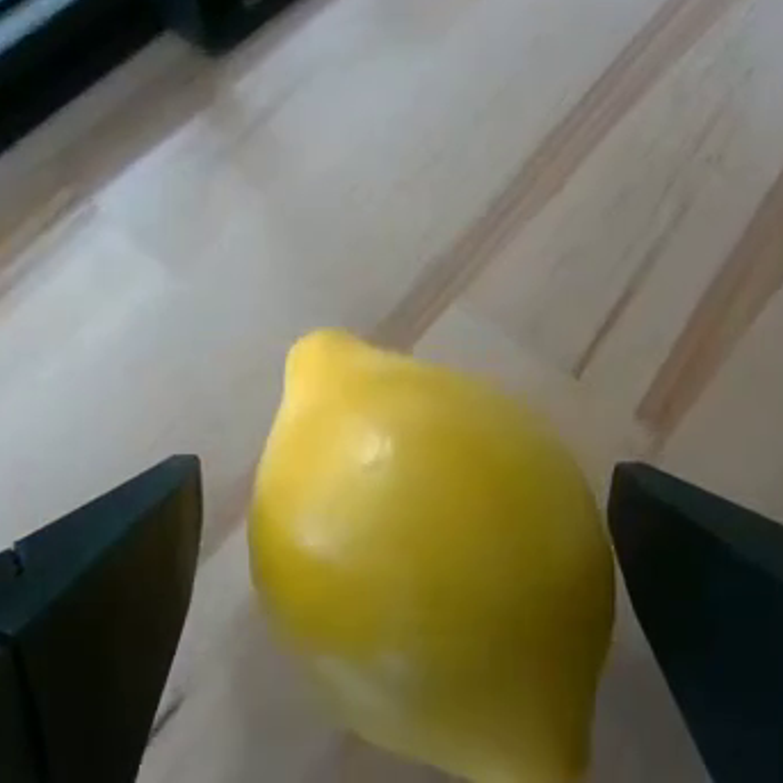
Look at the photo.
**I need the distance from the fingertips to the yellow lemon at (x=434, y=567). (in cm) Answer in JSON.**
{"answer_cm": 2.8}

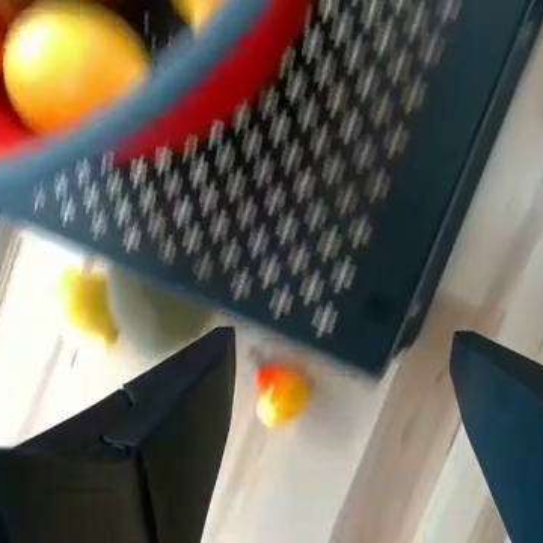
**I need the distance from the fingertips to the yellow fruit. (in cm) Answer in JSON.**
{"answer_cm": 24.6}

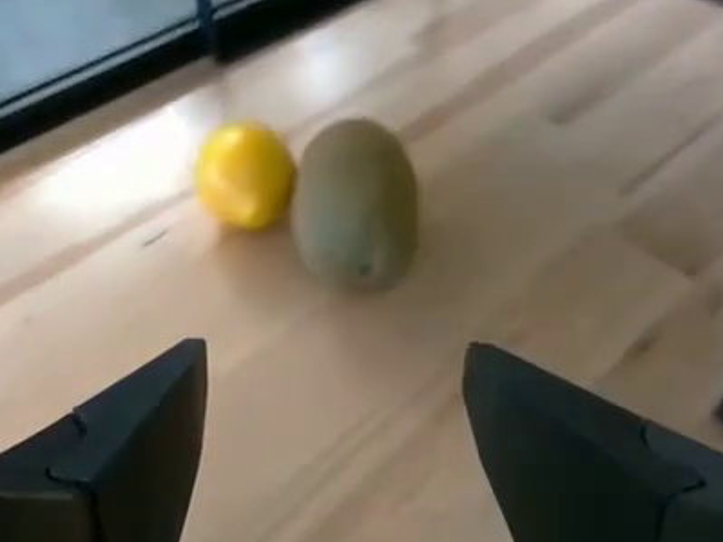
**I need the distance from the fingertips to the yellow fruit at (x=243, y=174). (in cm) Answer in JSON.**
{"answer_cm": 14.1}

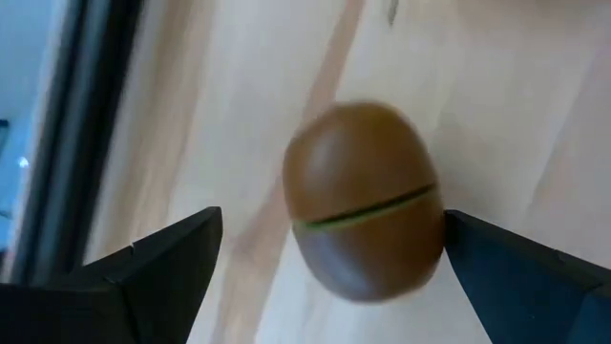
**I need the distance from the fingertips to the brown egg-shaped fruit. (in cm) Answer in JSON.**
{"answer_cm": 2.1}

